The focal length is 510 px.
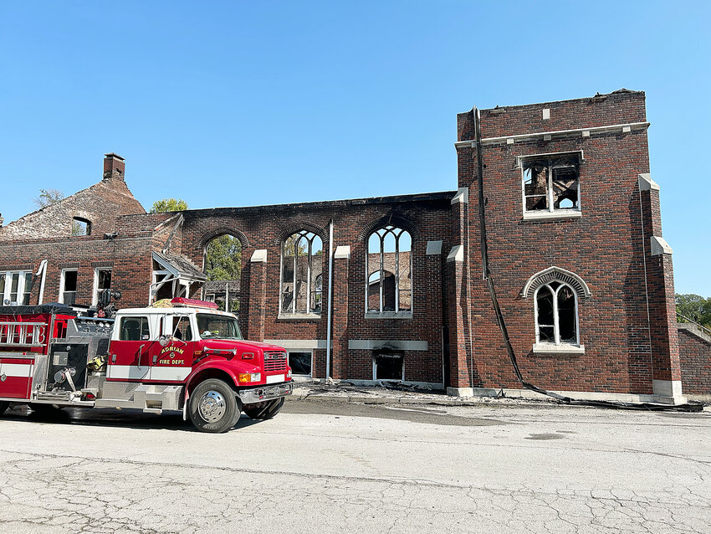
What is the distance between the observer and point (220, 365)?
31.0 feet

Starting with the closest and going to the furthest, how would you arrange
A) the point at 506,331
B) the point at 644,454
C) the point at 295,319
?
the point at 644,454, the point at 506,331, the point at 295,319

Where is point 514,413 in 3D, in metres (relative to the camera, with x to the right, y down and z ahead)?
(3.86, 3.56, 12.41)

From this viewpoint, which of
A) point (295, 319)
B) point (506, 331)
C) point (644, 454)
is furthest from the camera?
point (295, 319)

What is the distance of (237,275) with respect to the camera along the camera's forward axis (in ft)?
163

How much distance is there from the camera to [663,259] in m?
13.9

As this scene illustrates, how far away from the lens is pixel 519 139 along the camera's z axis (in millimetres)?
15922

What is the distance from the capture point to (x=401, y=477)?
6094 millimetres

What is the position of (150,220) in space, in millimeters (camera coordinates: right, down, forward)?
(-8329, -1891, 20750)

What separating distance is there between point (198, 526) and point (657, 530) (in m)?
4.02

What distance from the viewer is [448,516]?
471 cm

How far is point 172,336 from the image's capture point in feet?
32.7

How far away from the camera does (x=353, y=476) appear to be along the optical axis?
6121 millimetres

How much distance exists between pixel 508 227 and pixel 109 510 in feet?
44.1

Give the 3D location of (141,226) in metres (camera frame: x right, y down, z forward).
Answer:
(-8.82, -1.67, 21.02)

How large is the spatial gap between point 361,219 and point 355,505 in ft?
46.4

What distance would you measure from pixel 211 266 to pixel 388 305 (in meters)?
22.2

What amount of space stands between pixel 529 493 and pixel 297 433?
187 inches

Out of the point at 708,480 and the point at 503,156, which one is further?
the point at 503,156

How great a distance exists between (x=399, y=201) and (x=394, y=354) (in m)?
5.38

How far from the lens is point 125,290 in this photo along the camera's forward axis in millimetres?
18625

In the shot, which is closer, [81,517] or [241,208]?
[81,517]

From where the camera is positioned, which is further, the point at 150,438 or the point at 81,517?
the point at 150,438
